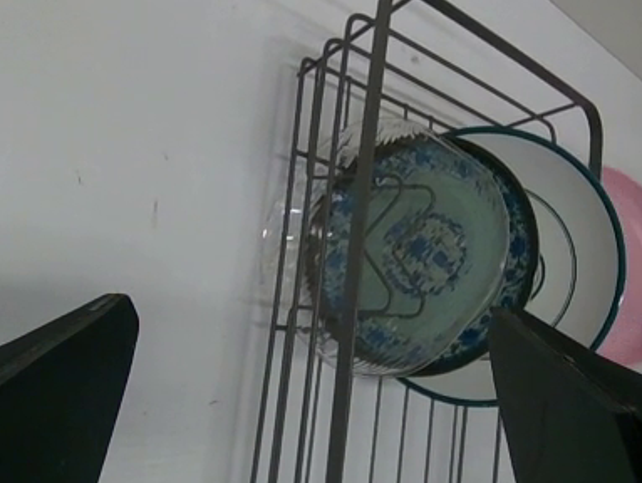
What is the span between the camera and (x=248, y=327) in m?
0.412

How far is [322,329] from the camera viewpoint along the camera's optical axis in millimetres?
425

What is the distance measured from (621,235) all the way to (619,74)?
0.487 m

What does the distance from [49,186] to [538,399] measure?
28.6 cm

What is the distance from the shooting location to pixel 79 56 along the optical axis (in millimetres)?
345

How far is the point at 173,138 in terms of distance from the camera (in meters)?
0.381

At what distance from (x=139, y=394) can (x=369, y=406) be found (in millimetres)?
182

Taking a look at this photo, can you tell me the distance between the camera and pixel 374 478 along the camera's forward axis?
0.481m

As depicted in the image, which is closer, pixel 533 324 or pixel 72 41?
pixel 533 324

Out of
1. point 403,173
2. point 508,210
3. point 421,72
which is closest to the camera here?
point 508,210

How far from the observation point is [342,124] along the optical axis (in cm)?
46.6

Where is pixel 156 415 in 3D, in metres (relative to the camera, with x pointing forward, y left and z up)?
(0.368, 0.091, -0.097)

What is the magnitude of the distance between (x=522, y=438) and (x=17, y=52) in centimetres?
30.3

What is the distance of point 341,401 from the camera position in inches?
12.30

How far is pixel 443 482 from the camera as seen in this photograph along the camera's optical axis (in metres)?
0.535

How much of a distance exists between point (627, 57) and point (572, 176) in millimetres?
465

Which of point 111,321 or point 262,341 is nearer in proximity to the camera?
point 111,321

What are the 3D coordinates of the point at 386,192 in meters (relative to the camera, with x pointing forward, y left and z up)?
(0.411, -0.041, 0.031)

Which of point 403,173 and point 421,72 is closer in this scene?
point 403,173

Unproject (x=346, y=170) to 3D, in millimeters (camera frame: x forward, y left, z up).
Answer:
(433, -17, 47)

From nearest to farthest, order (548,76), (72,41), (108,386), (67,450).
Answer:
1. (67,450)
2. (108,386)
3. (72,41)
4. (548,76)

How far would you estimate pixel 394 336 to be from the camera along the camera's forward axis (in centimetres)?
38.3

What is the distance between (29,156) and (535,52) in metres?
0.512
